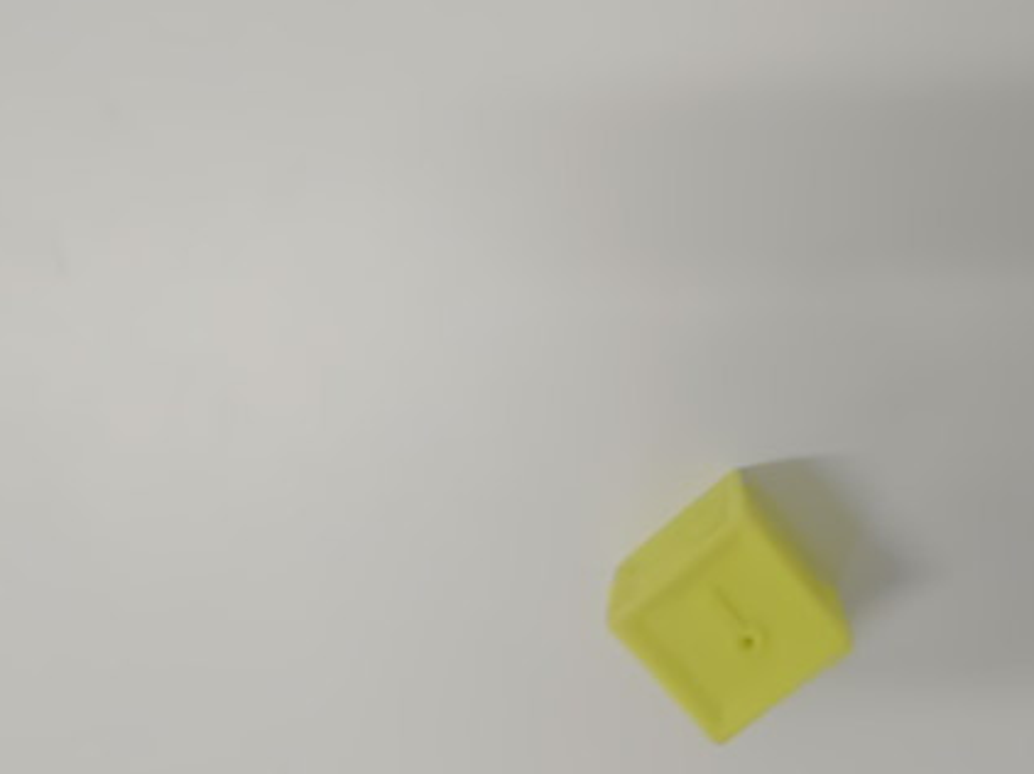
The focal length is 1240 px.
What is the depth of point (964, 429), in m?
0.400
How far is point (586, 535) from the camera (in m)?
0.409
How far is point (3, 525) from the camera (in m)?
0.407
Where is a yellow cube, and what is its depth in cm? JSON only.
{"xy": [733, 620], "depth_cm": 36.5}
